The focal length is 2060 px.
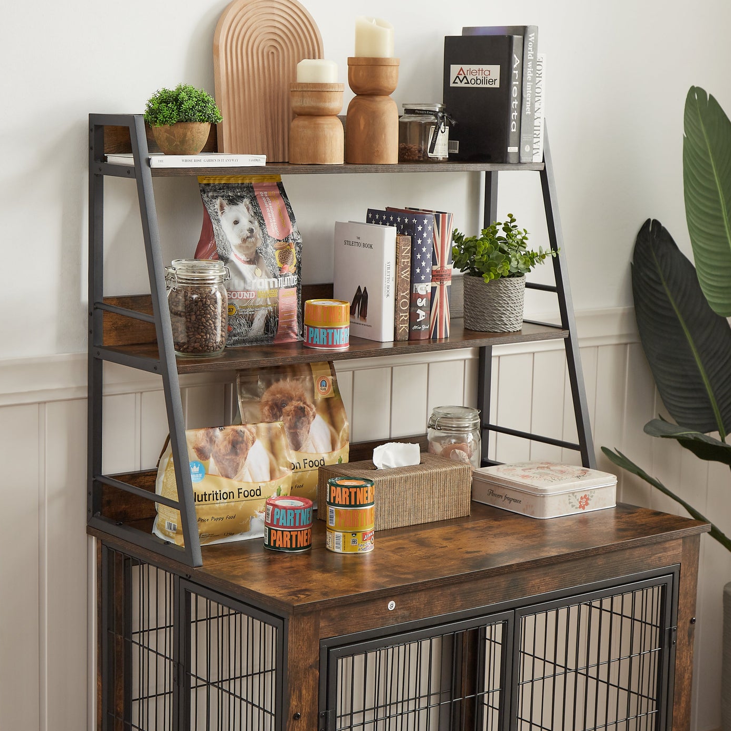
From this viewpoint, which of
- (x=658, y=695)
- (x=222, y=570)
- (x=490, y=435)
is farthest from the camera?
(x=490, y=435)

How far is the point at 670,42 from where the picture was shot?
18.0ft

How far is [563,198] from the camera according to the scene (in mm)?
5267

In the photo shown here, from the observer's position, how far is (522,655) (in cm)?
551

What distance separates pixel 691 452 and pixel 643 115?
40.7 inches

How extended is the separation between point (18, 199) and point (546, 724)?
241cm

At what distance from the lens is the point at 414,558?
12.4 ft

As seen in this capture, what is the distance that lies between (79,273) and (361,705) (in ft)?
4.87

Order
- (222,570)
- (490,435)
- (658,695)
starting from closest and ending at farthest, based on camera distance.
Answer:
(222,570)
(658,695)
(490,435)

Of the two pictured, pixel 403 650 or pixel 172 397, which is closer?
pixel 172 397

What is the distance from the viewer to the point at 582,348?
214 inches

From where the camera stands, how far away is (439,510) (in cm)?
423

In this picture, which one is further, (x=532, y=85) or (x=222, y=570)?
(x=532, y=85)

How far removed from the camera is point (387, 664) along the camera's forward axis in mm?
4952

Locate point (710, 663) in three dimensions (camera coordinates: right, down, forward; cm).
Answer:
(103, 89, 616)

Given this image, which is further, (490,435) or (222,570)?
(490,435)

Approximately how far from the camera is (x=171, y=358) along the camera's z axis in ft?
11.9

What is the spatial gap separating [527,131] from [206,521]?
1.19 m

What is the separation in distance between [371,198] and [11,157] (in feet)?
3.72

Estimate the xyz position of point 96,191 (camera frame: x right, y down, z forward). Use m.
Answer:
(-0.51, -0.33, 3.89)

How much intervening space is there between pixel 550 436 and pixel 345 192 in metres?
1.18

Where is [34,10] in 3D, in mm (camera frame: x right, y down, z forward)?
(-606, -651, 3769)

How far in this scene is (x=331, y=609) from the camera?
11.2ft
